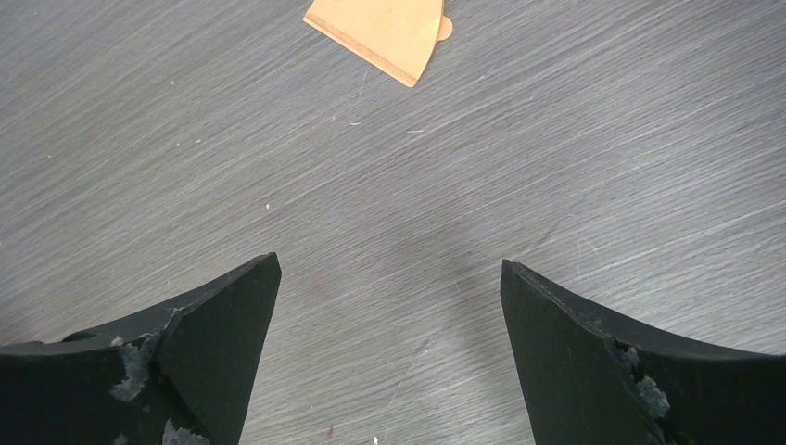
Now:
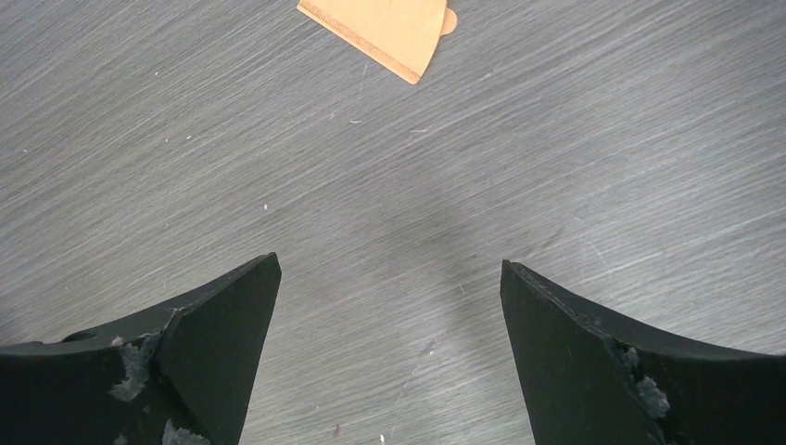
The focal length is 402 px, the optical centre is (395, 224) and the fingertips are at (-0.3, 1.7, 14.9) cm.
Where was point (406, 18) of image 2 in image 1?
[404, 26]
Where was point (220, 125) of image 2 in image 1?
[228, 129]
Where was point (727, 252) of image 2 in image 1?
[726, 247]
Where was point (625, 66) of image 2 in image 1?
[615, 66]
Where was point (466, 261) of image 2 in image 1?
[462, 258]
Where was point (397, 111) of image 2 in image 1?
[394, 113]
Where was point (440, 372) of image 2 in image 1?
[435, 371]
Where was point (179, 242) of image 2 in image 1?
[184, 241]
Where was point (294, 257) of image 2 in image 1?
[293, 254]
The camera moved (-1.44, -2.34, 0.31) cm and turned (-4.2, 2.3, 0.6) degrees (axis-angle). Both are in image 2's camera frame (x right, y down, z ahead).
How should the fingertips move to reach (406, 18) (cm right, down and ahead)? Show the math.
Same point in image 1: (404, 26)
Lens distortion: small
With the camera's turn undone = (404, 26) rotated by (4.2, -2.3, -0.6) degrees = (386, -12)
Shift in y = -12 - 18 = -30 px
Pixels from centre = -12 - 224 = -236 px
Depth = (focal length * move down - pixels from centre * move ahead) / shift = (402 * (-2.34) - (-236) * 0.31) / (-30) = (-940.68 - (-73.16)) / (-30) = -867.52 / (-30) = 28.9 cm
Right of the camera = (x - centre x) * depth / focal length = (406 - 395) * 28.9 / 402 = 0.8 cm
Down from the camera = (y - centre y) * depth / focal length = (18 - 224) * 28.9 / 402 = -14.8 cm
From the fingertips = (right, down, depth) - fingertips = (0.8, -14.8, 28.9) - (-0.3, 1.7, 14.9) = (1.1, -16.5, 14.0) cm
Is that point where the fingertips would close? no
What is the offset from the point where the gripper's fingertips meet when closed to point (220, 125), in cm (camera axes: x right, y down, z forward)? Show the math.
Same point in image 1: (228, 129)
Lens distortion: small
With the camera's turn undone = (228, 129) rotated by (4.2, -2.3, -0.6) degrees = (204, 97)
Shift in y = 97 - 125 = -28 px
Pixels from centre = 97 - 224 = -127 px
Depth = (focal length * move down - pixels from centre * move ahead) / shift = (402 * (-2.34) - (-127) * 0.31) / (-28) = (-940.68 - (-39.37)) / (-28) = -901.31 / (-28) = 32.2 cm
Right of the camera ~ -14.2 cm
Down from the camera ~ -8.0 cm
From the fingertips = (right, down, depth) - fingertips = (-14.2, -8.0, 32.2) - (-0.3, 1.7, 14.9) = (-13.9, -9.7, 17.3) cm
Is that point where the fingertips would close? no
